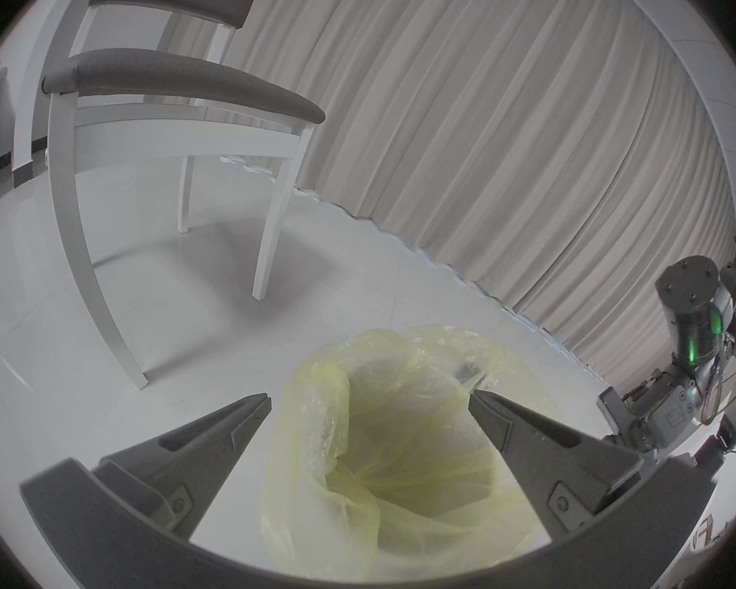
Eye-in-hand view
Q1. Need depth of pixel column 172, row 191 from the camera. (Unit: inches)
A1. About 26.0 in from the camera.

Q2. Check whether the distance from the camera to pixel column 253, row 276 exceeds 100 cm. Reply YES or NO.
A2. NO

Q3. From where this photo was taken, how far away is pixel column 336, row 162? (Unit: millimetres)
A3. Approximately 1120 mm.

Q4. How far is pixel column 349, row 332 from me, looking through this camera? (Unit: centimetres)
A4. I'd say 59.5 cm.

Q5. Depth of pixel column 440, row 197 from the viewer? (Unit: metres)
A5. 1.106 m.

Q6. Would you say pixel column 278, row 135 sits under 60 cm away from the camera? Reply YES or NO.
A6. YES

